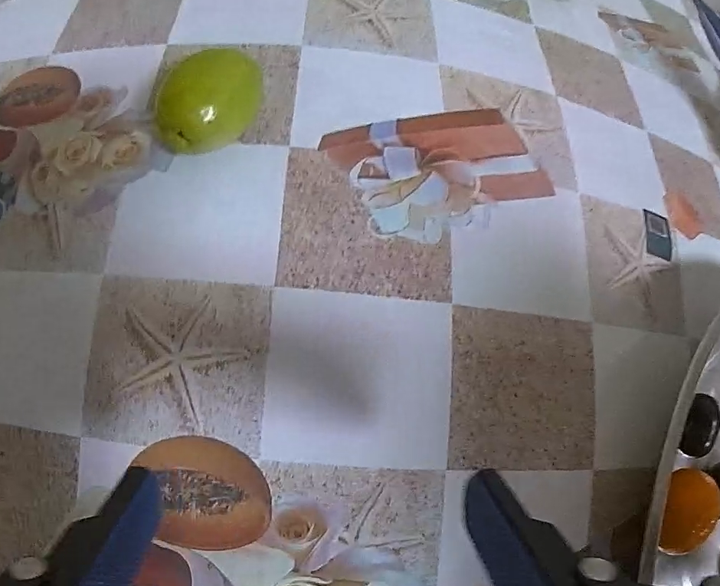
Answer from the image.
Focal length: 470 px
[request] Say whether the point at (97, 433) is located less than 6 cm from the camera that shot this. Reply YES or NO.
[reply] NO
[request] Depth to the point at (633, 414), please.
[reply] About 17.8 cm
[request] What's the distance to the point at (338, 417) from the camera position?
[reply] About 15.9 cm
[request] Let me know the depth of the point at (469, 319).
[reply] About 17.7 cm
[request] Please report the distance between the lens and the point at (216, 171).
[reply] About 17.9 cm
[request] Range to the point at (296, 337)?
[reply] About 16.5 cm
